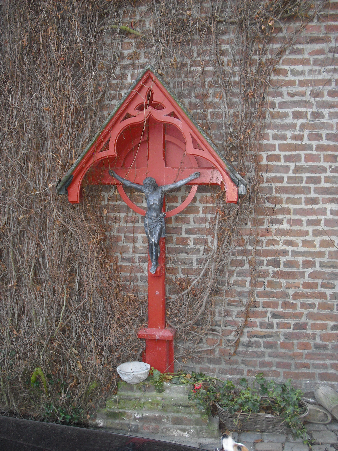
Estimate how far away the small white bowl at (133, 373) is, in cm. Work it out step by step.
Edge pixels: (116, 369), (149, 369)
Actual span ≈ 21.3 cm
Apparent span = 149 - 116 = 33 px
Focal length ≈ 490 px
Distance from the camera = focal length × actual span / apparent span = 490 × 21.3 / 33 = 316.3 cm
